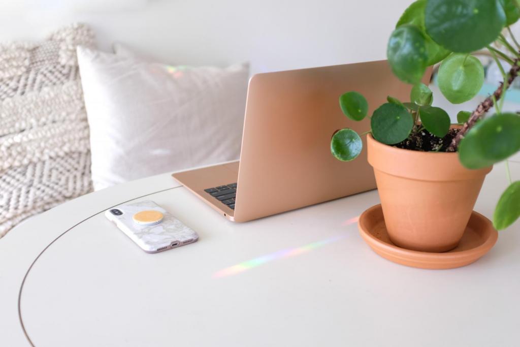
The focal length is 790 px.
<question>Planning a pinch grasp on the smartphone: how wide is it?</question>
<answer>65 mm</answer>
<question>Which one's nearer, the smartphone or the white pillow at (158, 115)?</question>
<answer>The smartphone</answer>
<question>How long is the terracotta saucer, measured along its longest visible side?</question>
<answer>173 mm</answer>
<question>Measure the rose gold laptop at (295, 142) for me, longest side.</question>
<answer>319 mm</answer>
<question>Please work out how wide the terracotta pot is.</question>
<answer>173 mm</answer>
